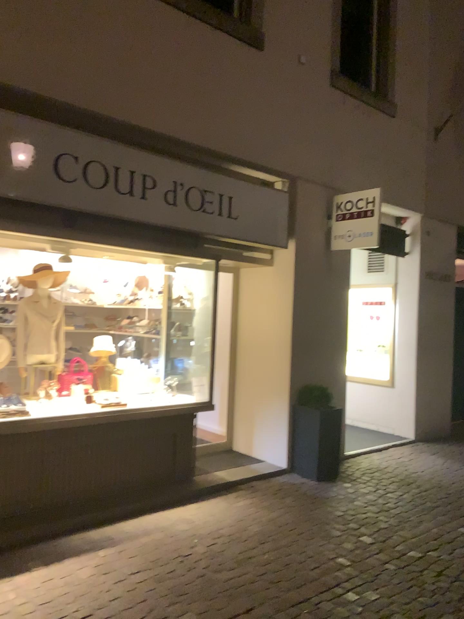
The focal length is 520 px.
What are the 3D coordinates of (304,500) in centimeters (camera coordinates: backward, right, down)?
(-453, 64, 173)

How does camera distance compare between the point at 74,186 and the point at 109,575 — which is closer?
the point at 109,575

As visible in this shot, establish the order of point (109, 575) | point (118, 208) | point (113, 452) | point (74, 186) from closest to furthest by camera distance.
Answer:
point (109, 575) → point (74, 186) → point (118, 208) → point (113, 452)

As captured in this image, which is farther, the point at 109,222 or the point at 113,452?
the point at 113,452

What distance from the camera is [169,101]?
14.3ft

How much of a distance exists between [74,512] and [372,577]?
2194 mm

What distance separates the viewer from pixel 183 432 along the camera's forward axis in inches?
188

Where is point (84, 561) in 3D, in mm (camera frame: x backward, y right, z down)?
(-3346, -948, 1670)

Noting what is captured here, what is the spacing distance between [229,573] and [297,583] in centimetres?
43

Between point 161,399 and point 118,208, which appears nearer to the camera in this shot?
point 118,208

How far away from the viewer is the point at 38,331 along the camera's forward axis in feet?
14.7

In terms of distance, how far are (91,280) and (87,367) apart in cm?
82

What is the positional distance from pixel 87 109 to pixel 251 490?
3496 millimetres

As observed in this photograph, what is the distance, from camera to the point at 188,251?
4.74 metres

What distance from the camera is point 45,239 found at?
3.81m

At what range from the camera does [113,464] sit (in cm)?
444

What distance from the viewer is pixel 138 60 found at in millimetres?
4152

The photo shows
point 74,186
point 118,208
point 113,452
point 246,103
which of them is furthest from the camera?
point 246,103

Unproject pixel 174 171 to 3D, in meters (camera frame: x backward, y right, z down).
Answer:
(-4.50, -0.50, -1.14)

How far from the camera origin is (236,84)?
481cm

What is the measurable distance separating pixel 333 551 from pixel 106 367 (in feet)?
8.34

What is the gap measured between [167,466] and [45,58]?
3.52 metres

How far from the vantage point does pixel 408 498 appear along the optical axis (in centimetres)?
470
